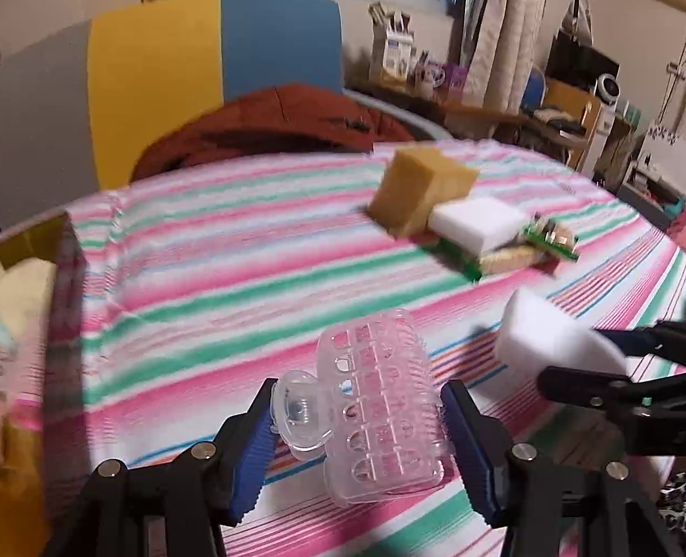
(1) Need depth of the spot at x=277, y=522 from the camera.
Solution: 114 mm
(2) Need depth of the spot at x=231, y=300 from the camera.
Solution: 219 mm
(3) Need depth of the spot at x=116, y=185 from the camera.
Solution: 737 mm
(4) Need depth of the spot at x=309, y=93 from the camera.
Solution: 470 mm
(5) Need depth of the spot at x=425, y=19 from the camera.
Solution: 1175 mm
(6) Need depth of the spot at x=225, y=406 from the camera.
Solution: 157 mm
